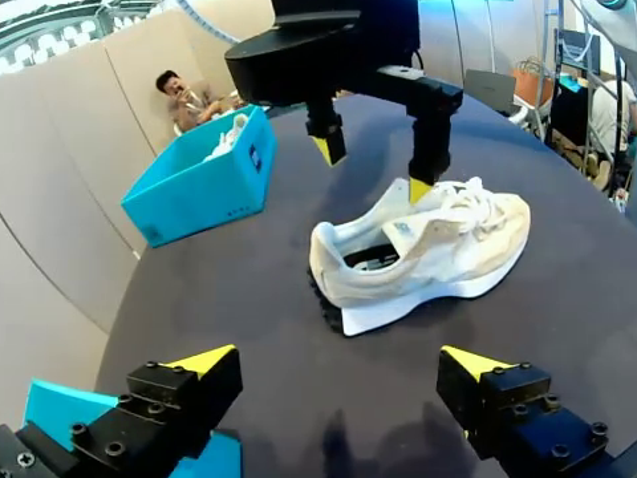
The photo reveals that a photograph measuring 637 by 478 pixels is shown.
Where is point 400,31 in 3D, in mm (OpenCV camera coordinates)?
(41, -112, 115)

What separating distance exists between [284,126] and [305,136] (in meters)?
0.17

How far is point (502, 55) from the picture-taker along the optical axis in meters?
1.49

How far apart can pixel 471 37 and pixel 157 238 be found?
242.8 centimetres

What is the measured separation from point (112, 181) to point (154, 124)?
28.73 inches

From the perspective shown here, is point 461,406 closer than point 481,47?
Yes

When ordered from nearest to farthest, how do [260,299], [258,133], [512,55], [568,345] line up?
1. [568,345]
2. [260,299]
3. [258,133]
4. [512,55]

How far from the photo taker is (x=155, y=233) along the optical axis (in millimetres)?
556

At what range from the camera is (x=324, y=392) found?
0.26 m

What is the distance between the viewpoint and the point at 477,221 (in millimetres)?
243

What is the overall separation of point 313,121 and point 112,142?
2.30 meters

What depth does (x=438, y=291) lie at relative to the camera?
281mm

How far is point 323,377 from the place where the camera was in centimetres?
27.4

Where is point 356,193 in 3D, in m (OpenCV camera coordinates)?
(0.067, -0.083, 0.498)

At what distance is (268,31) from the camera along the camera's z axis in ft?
0.42

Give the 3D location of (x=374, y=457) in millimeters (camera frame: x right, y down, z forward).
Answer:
(47, 200, 196)

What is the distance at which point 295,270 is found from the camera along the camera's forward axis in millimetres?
403

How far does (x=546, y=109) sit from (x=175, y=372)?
204.3 centimetres

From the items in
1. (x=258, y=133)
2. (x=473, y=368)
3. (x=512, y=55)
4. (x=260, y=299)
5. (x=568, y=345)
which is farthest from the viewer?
(x=512, y=55)

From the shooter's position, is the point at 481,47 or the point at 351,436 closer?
the point at 351,436

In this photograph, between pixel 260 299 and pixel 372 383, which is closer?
pixel 372 383

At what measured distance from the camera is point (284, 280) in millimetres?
394

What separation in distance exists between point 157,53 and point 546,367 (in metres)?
2.96
